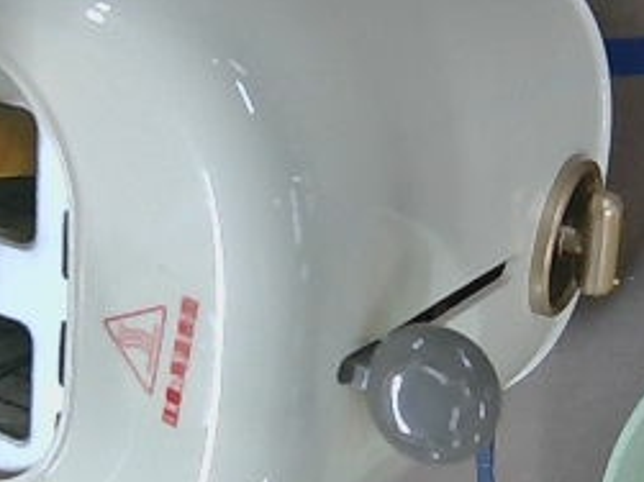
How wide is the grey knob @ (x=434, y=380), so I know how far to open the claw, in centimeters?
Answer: 2.3
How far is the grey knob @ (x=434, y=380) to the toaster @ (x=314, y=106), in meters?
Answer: 0.051
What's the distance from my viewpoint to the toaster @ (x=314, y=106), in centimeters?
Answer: 20.1
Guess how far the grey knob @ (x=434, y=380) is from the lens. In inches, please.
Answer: 7.7
